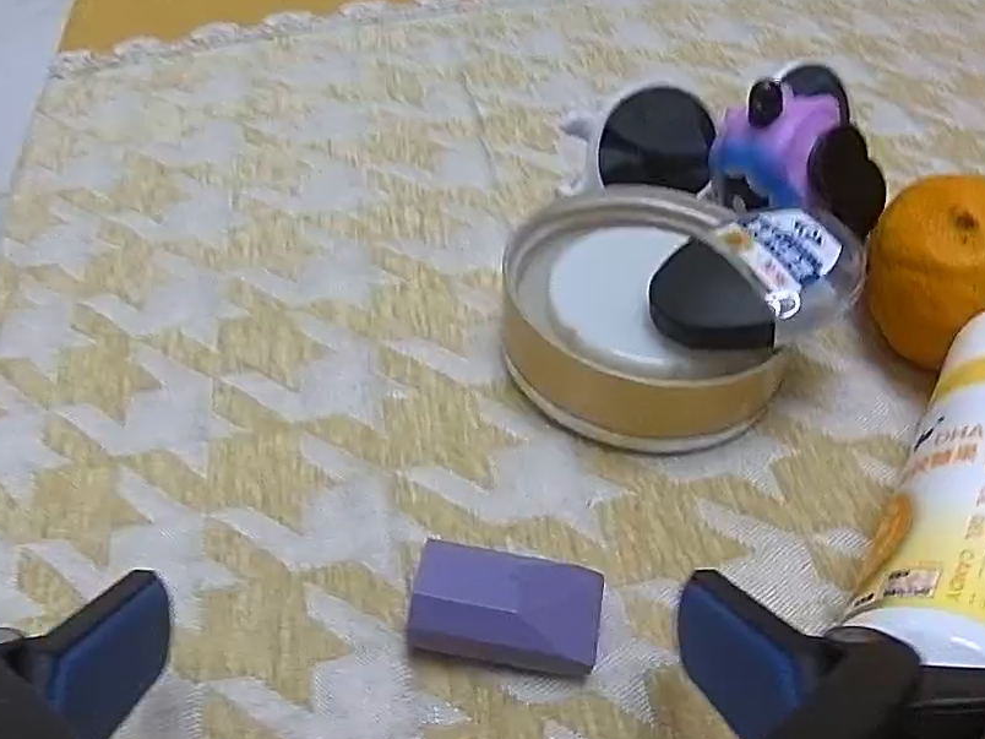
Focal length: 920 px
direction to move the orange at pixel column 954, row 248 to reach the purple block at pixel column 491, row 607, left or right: left
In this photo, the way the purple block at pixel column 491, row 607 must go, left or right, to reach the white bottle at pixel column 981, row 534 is right.
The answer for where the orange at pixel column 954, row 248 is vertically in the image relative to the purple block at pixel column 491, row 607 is up.
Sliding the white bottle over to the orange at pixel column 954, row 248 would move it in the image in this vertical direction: up.
